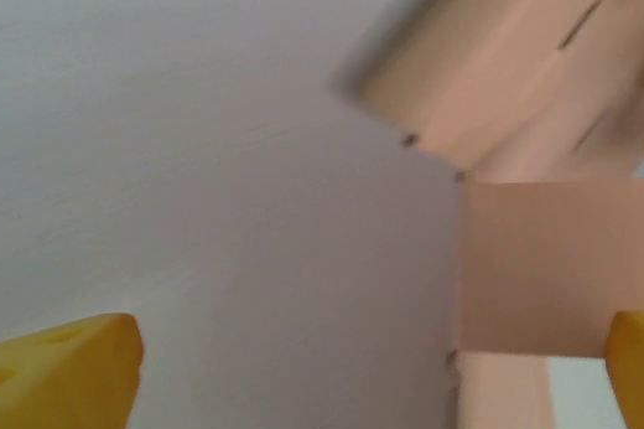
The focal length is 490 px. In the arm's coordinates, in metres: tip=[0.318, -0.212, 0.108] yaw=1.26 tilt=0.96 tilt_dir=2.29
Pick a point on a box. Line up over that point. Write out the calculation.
Box: pixel (583, 277)
Going straight down, the gripper lands at: (208, 330)
Offset right in the image ≈ 0.037 m
Offset up in the image ≈ 0.011 m
Image right, in the arm's axes = (cos(yaw), sin(yaw)) = (cos(1.26), sin(1.26)) = (0.306, 0.952)
Image up, in the arm's axes = (-sin(yaw), cos(yaw)) = (-0.952, 0.306)
Move = offset right * image right + offset up * image up = 0.037 * (0.306, 0.952) + 0.011 * (-0.952, 0.306) = (0.001, 0.039) m
New position = tip + move = (0.318, -0.212) + (0.001, 0.039) = (0.319, -0.173) m
Length of the move = sqrt(0.001^2 + 0.039^2) = 0.039 m
Lined up before the move (within 0.02 m)? 0.039 >= 0.02, so no
